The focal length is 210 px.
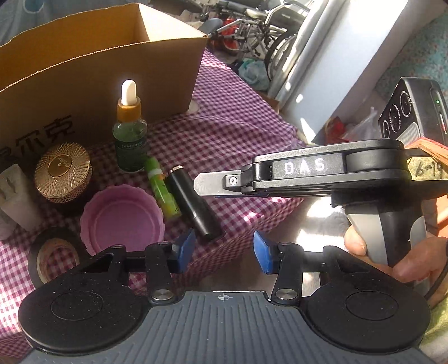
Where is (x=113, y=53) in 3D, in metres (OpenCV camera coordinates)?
(-0.090, -0.107, 0.129)

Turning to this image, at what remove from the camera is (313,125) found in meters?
1.05

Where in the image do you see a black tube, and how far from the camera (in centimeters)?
[193, 204], 17.8 centimeters

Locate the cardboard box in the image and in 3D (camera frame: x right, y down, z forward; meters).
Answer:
(97,70), at (-0.105, -0.094, 0.131)

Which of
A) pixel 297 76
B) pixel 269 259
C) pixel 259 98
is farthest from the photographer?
pixel 297 76

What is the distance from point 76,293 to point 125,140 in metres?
0.13

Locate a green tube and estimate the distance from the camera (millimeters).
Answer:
[163,190], 179 millimeters

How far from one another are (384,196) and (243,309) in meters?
0.11

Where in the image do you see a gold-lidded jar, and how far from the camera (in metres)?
[64, 174], 0.128 metres

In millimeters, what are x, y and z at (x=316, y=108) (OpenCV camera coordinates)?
(489, -404, 987)

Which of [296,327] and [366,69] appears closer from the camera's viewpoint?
[296,327]

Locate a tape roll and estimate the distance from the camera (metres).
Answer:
(53, 257), 0.122 metres

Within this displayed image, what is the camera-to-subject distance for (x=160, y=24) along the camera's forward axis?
21.8 cm

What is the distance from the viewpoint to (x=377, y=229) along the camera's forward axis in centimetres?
10.7

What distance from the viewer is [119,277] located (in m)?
0.07

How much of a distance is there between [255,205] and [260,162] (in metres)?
0.11

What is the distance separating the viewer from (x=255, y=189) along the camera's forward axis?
11.2 cm

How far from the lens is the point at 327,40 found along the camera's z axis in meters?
0.76

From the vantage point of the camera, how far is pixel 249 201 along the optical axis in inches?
8.43

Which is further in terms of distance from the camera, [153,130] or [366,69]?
[366,69]

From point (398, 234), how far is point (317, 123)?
3.521 ft

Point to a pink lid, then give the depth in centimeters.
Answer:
(122,218), 16.2 centimeters

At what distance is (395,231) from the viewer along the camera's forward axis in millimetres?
96
